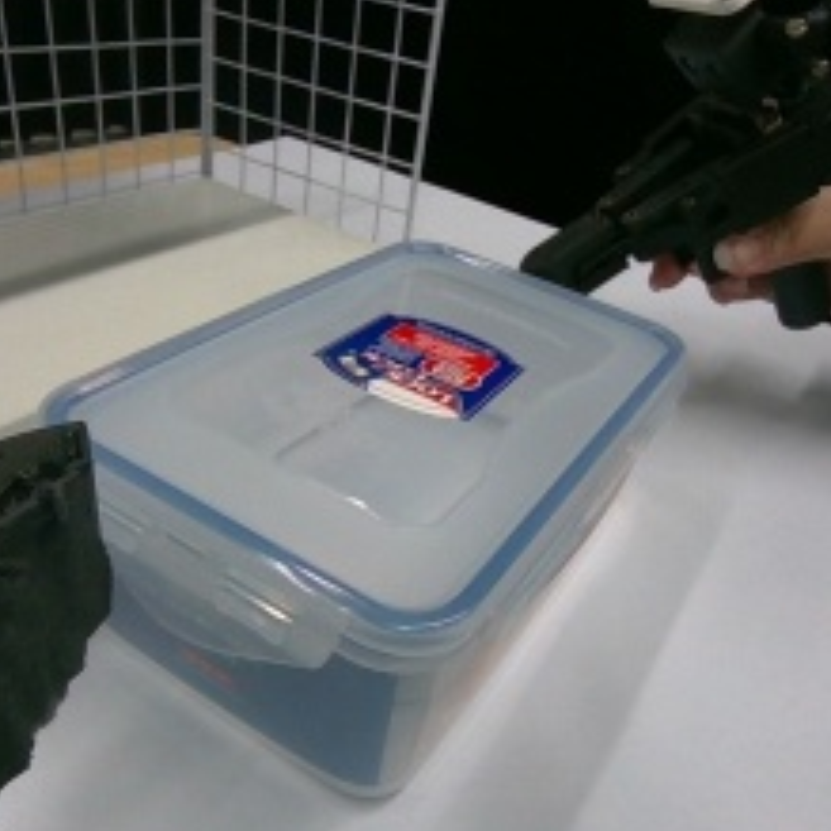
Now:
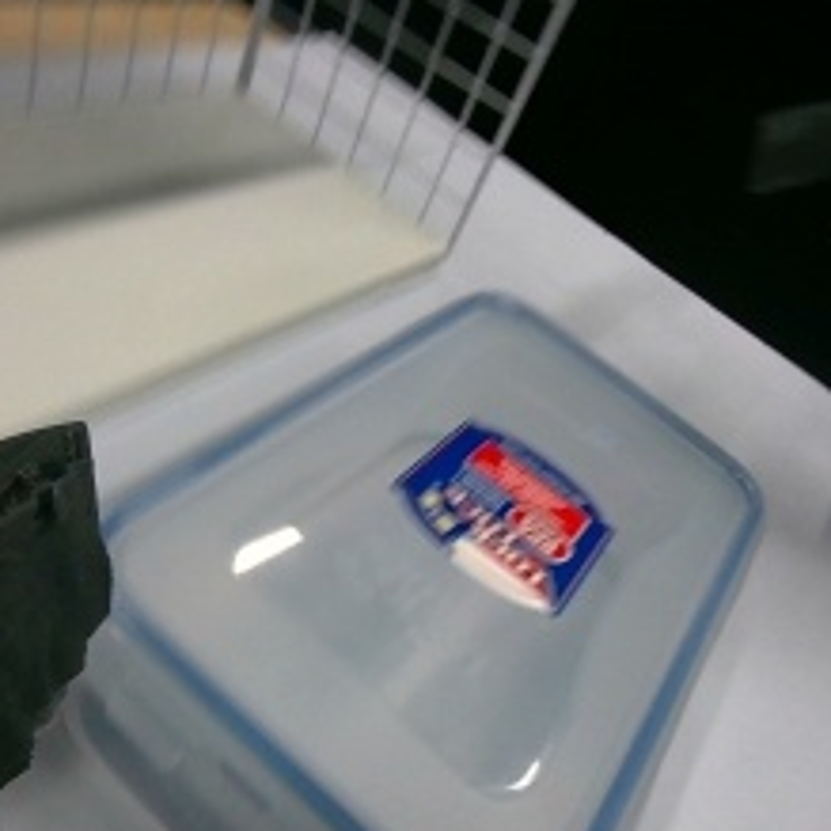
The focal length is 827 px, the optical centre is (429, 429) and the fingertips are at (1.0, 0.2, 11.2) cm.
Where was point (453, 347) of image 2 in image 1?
[376, 275]
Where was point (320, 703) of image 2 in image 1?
[246, 480]
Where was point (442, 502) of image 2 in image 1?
[358, 360]
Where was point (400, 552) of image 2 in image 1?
[320, 391]
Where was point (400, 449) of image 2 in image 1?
[323, 335]
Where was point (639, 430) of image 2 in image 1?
[554, 310]
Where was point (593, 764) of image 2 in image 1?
[507, 508]
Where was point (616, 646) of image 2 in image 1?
[528, 438]
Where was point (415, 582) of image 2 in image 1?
[334, 407]
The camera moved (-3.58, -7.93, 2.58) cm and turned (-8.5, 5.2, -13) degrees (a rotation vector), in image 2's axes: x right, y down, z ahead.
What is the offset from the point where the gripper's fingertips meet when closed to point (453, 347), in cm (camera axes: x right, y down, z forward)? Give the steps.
Match in image 1: (376, 275)
Lens distortion: small
Without the rotation = (376, 275) rotated by (8.5, -5.2, 13) degrees = (349, 125)
Parallax in y = 125 - 347 = -222 px
Pixels from centre = 125 - 429 = -304 px
Depth = (focal length * move down - pixels from centre * move ahead) / parallax = (827 * (-7.93) - (-304) * 2.58) / (-222) = (-6558.11 - (-784.32)) / (-222) = -5773.79 / (-222) = 26.0 cm
Right of the camera = (x - centre x) * depth / focal length = (453 - 429) * 26.0 / 827 = 0.8 cm
Down from the camera = (y - centre y) * depth / focal length = (347 - 429) * 26.0 / 827 = -2.6 cm
Offset = (right, down, depth) - fingertips = (0.8, -2.6, 26.0) - (1.0, 0.2, 11.2) = (-0.2, -2.8, 14.8) cm
Between the fingers? no
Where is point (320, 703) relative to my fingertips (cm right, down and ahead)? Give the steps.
Match in image 1: (246, 480)
Lens distortion: small
Without the rotation = (246, 480) rotated by (8.5, -5.2, 13) degrees = (172, 305)
Parallax in y = 305 - 703 = -398 px
Pixels from centre = 305 - 429 = -124 px
Depth = (focal length * move down - pixels from centre * move ahead) / parallax = (827 * (-7.93) - (-124) * 2.58) / (-398) = (-6558.11 - (-319.92)) / (-398) = -6238.19 / (-398) = 15.7 cm
Right of the camera = (x - centre x) * depth / focal length = (320 - 429) * 15.7 / 827 = -2.1 cm
Down from the camera = (y - centre y) * depth / focal length = (703 - 429) * 15.7 / 827 = 5.2 cm
Offset = (right, down, depth) - fingertips = (-2.1, 5.2, 15.7) - (1.0, 0.2, 11.2) = (-3.1, 5.0, 4.5) cm
Between the fingers? no
